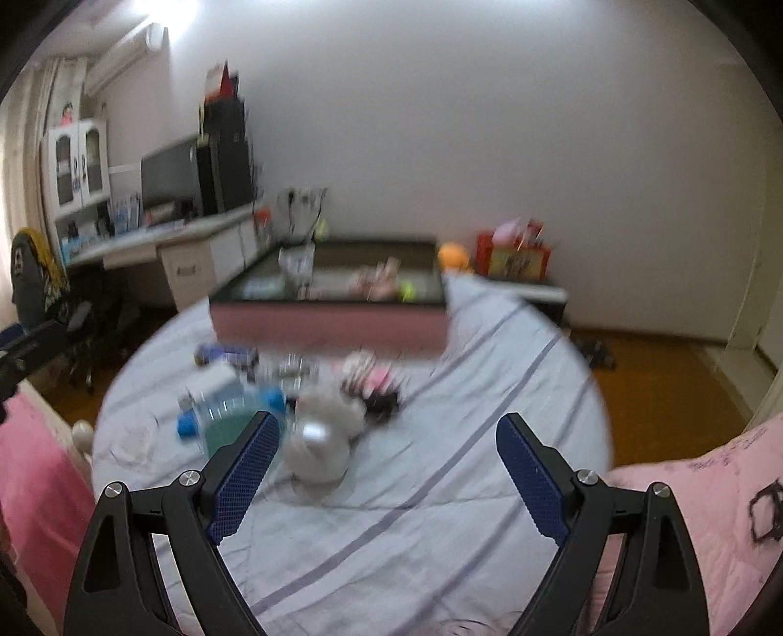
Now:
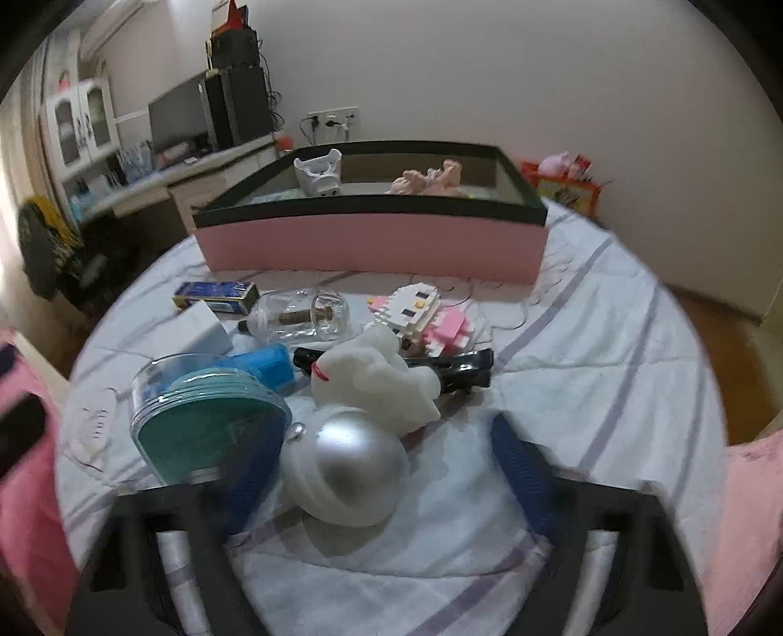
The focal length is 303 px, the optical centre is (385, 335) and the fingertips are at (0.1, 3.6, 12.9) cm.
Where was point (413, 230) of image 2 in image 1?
[360, 318]
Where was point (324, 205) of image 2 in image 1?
[303, 301]
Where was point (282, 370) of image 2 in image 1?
[280, 404]
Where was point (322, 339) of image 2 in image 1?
[303, 387]
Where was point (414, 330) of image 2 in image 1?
[356, 382]
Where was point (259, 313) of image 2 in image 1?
[264, 372]
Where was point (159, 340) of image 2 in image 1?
[194, 384]
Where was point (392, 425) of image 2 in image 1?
[341, 426]
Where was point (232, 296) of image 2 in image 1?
[241, 358]
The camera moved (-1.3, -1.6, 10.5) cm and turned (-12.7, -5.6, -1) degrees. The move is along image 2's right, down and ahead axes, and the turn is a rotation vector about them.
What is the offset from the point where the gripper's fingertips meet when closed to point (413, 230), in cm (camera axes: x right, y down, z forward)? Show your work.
Match in image 1: (360, 318)
Lens distortion: small
Without the rotation = (360, 318) rotated by (12.7, 5.6, 1) degrees = (390, 249)
Disparity in x = 390 − 413 = -23 px
Pixels from centre = 390 − 385 = 5 px
Depth = (focal length × move right − pixels from centre × move ahead) ÷ disparity = (303 × (-1.3) − 5 × 10.5) ÷ (-23) = (-393.9 − 52.5) ÷ (-23) = -446.4 ÷ (-23) = 19.4 cm
Right of the camera ≈ 1.9 cm
Down from the camera ≈ -7.0 cm
From the fingertips = (right, down, depth) − fingertips = (1.9, -7.0, 19.4) − (0.1, 3.6, 12.9) = (1.8, -10.6, 6.5) cm
Would the fingertips close on that exact spot? no
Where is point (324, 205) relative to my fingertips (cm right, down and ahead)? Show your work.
Match in image 1: (303, 301)
Lens distortion: too large to triangulate
Estimated depth ≈ 18.4 cm
Right of the camera ≈ -4.0 cm
Down from the camera ≈ -8.6 cm
From the fingertips = (right, down, depth) − fingertips = (-4.0, -8.6, 18.4) − (0.1, 3.6, 12.9) = (-4.1, -12.2, 5.5) cm
Would the fingertips close on that exact spot? no
